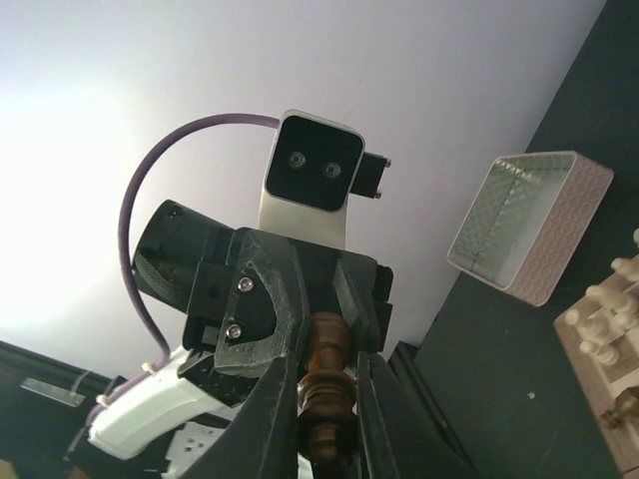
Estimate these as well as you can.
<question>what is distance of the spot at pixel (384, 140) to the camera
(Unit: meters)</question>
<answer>0.662</answer>
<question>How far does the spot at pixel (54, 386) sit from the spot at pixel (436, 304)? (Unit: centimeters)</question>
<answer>71.9</answer>
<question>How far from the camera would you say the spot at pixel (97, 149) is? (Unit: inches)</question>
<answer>25.4</answer>
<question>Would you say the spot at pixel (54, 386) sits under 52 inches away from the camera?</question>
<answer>Yes.</answer>
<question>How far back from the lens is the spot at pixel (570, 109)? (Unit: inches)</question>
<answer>21.2</answer>
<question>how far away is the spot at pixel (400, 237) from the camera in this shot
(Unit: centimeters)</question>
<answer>70.0</answer>
